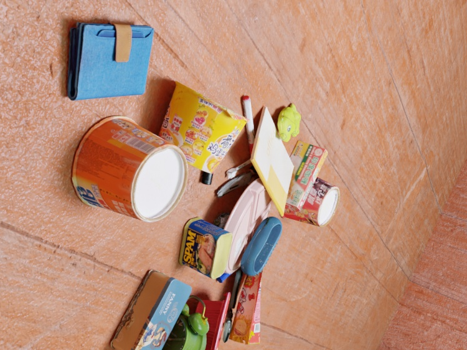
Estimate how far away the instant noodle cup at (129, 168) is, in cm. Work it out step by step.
Opposite edges: (75, 152), (185, 184)
Physical span parallel to the image plane ≈ 17.4 cm
Span in the image = √((185 − 75)² + (184 − 152)²) = 115 px
Focal length ≈ 570 px
Depth = focal length × physical span ÷ span in the image = 570 × 17.4 ÷ 115 = 86.2 cm
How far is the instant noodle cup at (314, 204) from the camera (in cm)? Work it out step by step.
Opposite edges: (287, 205), (332, 217)
Physical span parallel to the image plane ≈ 11.7 cm
Span in the image = √((332 − 287)² + (217 − 205)²) = 47 px
Depth = focal length × physical span ÷ span in the image = 570 × 11.7 ÷ 47 = 141.9 cm
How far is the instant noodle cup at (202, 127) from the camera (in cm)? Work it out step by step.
Opposite edges: (169, 102), (237, 138)
Physical span parallel to the image plane ≈ 12.7 cm
Span in the image = √((237 − 169)² + (138 − 102)²) = 77 px
Depth = focal length × physical span ÷ span in the image = 570 × 12.7 ÷ 77 = 94.0 cm
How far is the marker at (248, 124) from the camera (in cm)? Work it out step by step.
Opposite edges: (242, 95), (251, 152)
Physical span parallel to the image plane ≈ 11.9 cm
Span in the image = √((251 − 242)² + (152 − 95)²) = 58 px
Depth = focal length × physical span ÷ span in the image = 570 × 11.9 ÷ 58 = 116.9 cm
